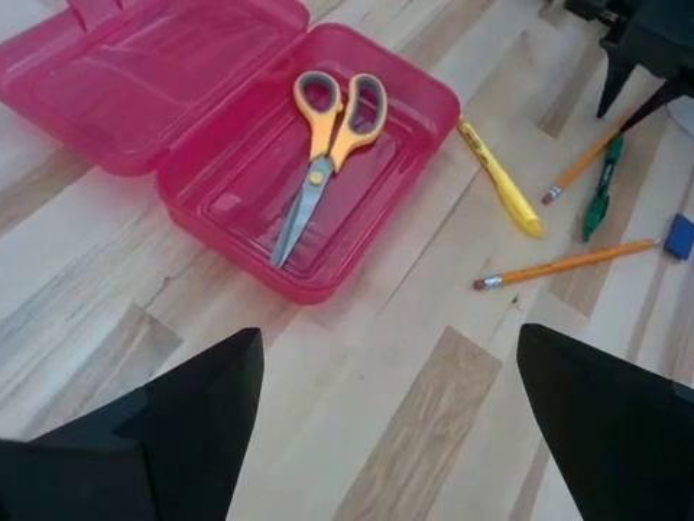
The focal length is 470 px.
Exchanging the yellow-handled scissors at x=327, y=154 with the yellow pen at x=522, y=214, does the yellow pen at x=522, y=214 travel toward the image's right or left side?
Left

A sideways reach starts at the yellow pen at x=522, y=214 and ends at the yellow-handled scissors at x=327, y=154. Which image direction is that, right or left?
Left

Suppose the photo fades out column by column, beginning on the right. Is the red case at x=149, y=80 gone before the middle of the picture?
No

